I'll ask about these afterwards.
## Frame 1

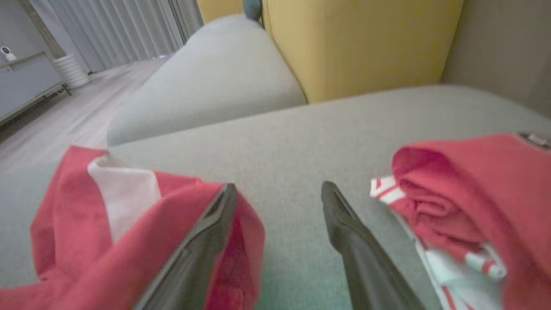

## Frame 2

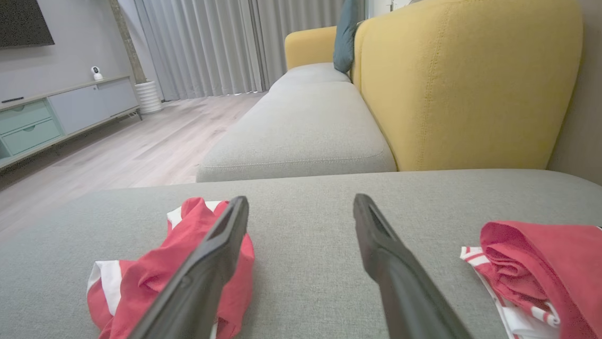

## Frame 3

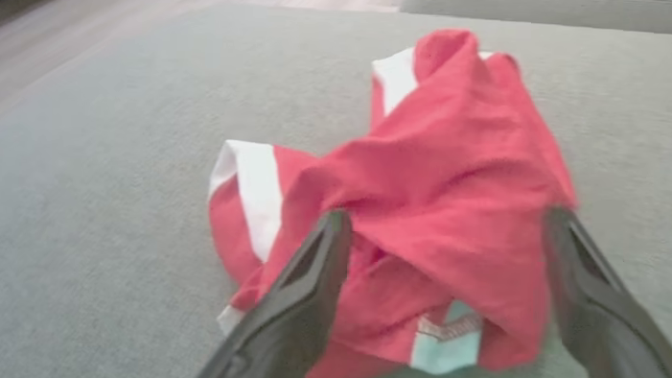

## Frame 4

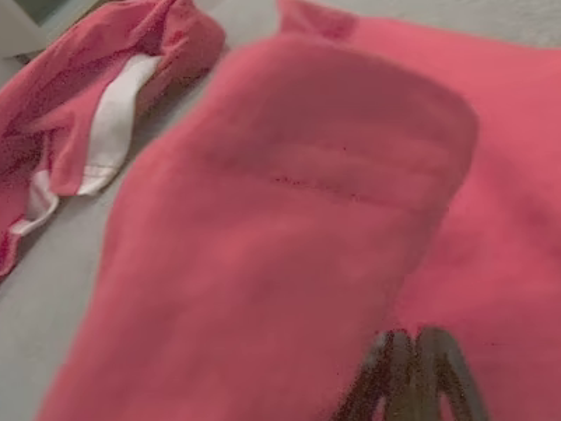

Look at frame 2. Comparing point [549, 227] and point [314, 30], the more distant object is point [314, 30].
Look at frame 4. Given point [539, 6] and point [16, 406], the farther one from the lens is point [16, 406].
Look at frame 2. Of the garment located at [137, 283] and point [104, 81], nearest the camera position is the garment located at [137, 283].
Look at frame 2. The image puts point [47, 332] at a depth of 26.2 cm.
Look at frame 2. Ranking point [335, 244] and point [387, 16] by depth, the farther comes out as point [387, 16].
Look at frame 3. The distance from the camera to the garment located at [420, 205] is 17.3 cm.
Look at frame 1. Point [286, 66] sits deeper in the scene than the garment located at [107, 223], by 55.5 cm.
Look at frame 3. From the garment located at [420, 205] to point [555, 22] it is 48.1 cm.
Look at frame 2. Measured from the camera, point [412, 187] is 43.6 cm away.
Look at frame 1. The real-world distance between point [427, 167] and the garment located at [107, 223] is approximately 23.5 cm.
